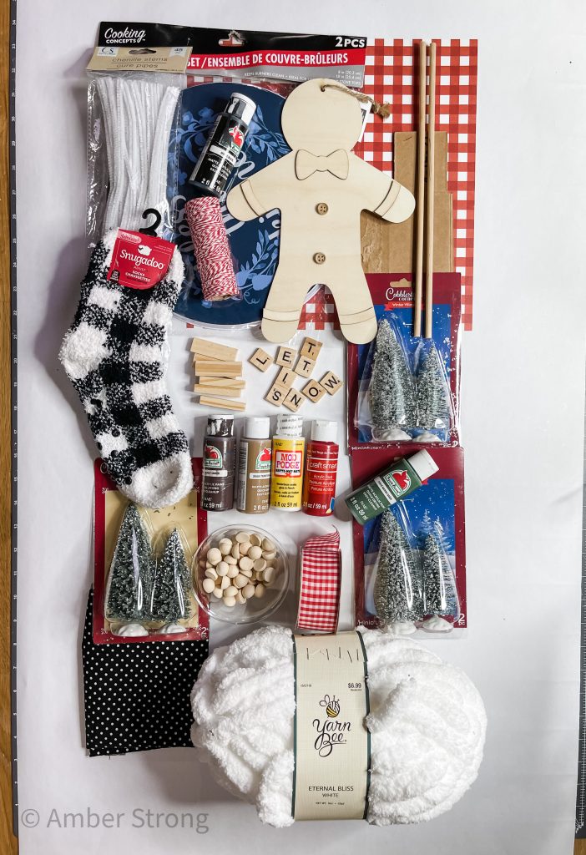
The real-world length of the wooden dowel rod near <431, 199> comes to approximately 305 millimetres.
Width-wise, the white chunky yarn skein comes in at 193 millimetres.
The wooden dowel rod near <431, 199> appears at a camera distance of 828 millimetres.
